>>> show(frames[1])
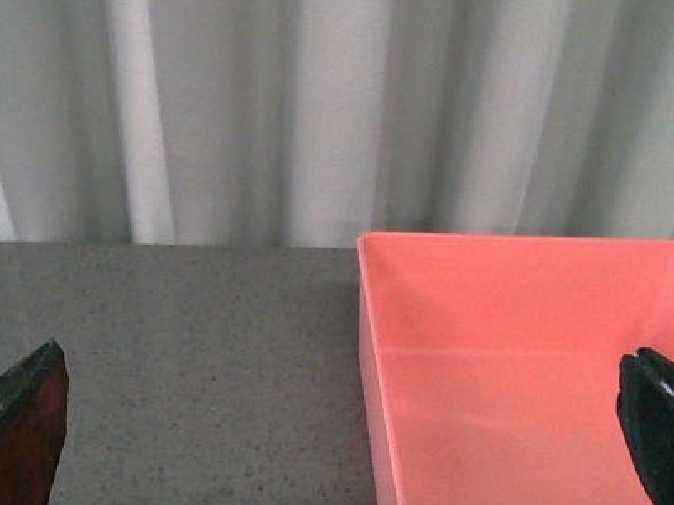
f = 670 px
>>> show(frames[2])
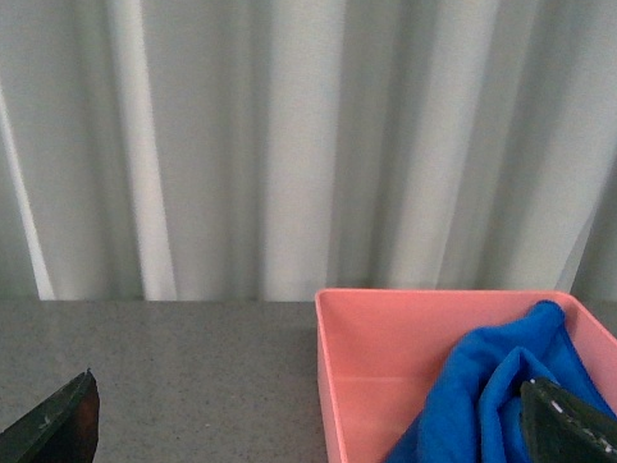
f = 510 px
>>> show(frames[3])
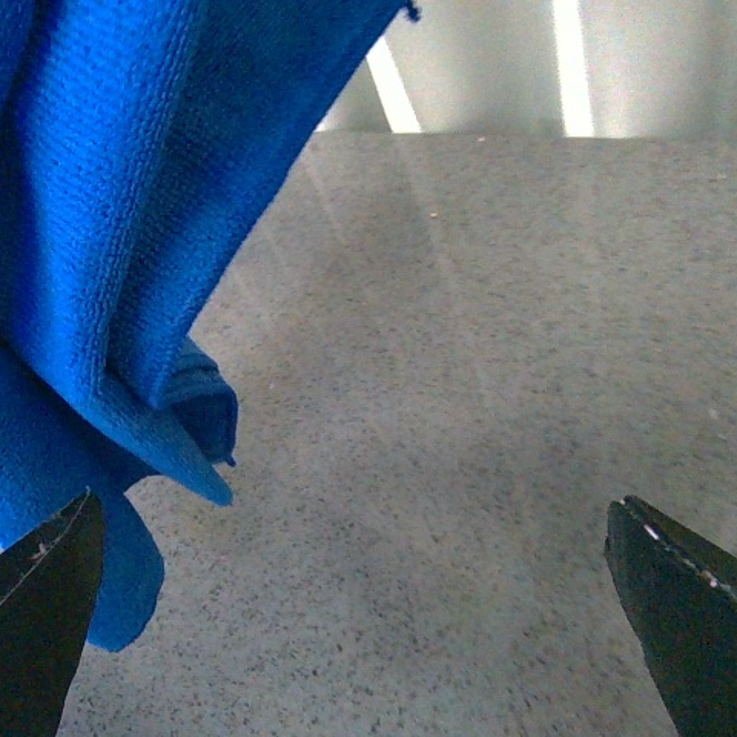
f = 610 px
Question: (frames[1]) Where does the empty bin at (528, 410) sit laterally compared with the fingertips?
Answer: 0.172 m right.

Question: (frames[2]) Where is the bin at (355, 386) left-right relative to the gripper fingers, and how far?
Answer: 0.089 m right.

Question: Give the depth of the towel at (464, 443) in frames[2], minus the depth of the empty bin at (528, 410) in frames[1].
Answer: -0.093 m.

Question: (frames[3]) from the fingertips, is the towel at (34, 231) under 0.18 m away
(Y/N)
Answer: Y.

